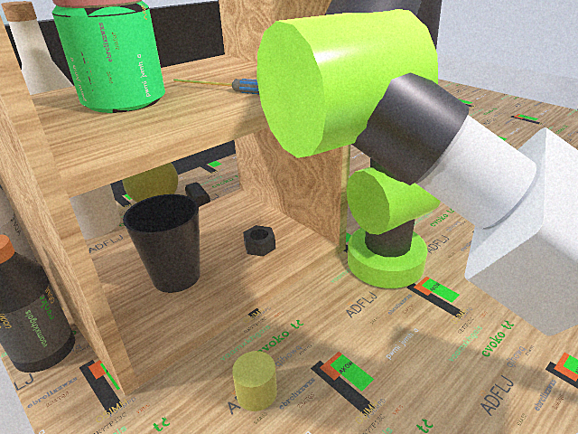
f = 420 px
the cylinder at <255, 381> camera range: 37 cm
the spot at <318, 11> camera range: 44 cm
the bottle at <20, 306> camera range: 39 cm
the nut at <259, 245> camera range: 54 cm
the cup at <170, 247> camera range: 46 cm
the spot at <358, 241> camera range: 54 cm
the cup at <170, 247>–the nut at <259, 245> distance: 12 cm
